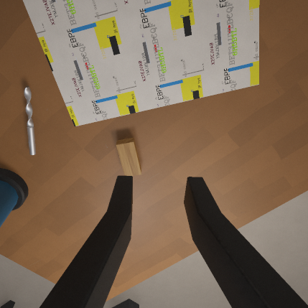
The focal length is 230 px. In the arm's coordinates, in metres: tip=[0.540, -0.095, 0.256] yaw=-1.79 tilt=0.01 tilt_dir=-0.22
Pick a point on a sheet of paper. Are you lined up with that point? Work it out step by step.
Sheet of paper: at (144, 36)
Spot straight below the gripper: (146, 76)
Error right in the image ≈ -0.006 m
Error up in the image ≈ 0.054 m
Image right, in the arm's axes = (cos(yaw), sin(yaw)) = (cos(-1.79), sin(-1.79)) = (-0.217, -0.976)
Image up, in the arm's axes = (-sin(yaw), cos(yaw)) = (0.976, -0.217)
Move = error right × image right + error up × image up = -0.006 × (-0.217, -0.976) + 0.054 × (0.976, -0.217) = (0.054, -0.006) m
Goal = tip + move = (0.540, -0.095) + (0.054, -0.006) = (0.594, -0.101) m
Distance to move = √(0.054² + (-0.006)²) = 0.054 m
Lined up (within 0.02 m)? 0.054 ≥ 0.02, so no
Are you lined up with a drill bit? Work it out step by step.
Drill bit: at (30, 121)
Spot straight below the gripper: (146, 76)
Error right in the image ≈ -0.186 m
Error up in the image ≈ -0.073 m
Image right, in the arm's axes = (cos(yaw), sin(yaw)) = (cos(-1.79), sin(-1.79)) = (-0.217, -0.976)
Image up, in the arm's axes = (-sin(yaw), cos(yaw)) = (0.976, -0.217)
Move = error right × image right + error up × image up = -0.186 × (-0.217, -0.976) + (-0.073) × (0.976, -0.217) = (-0.031, 0.197) m
Goal = tip + move = (0.540, -0.095) + (-0.031, 0.197) = (0.509, 0.102) m
Distance to move = √((-0.031)² + 0.197²) = 0.199 m
Lined up (within 0.02 m)? 0.199 ≥ 0.02, so no
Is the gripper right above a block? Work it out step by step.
Block: at (129, 156)
Spot straight below the gripper: (146, 76)
Error right in the image ≈ -0.027 m
Error up in the image ≈ -0.131 m
Image right, in the arm's axes = (cos(yaw), sin(yaw)) = (cos(-1.79), sin(-1.79)) = (-0.217, -0.976)
Image up, in the arm's axes = (-sin(yaw), cos(yaw)) = (0.976, -0.217)
Move = error right × image right + error up × image up = -0.027 × (-0.217, -0.976) + (-0.131) × (0.976, -0.217) = (-0.122, 0.055) m
Goal = tip + move = (0.540, -0.095) + (-0.122, 0.055) = (0.418, -0.040) m
Distance to move = √((-0.122)² + 0.055²) = 0.134 m
Lined up (within 0.02 m)? 0.134 ≥ 0.02, so no
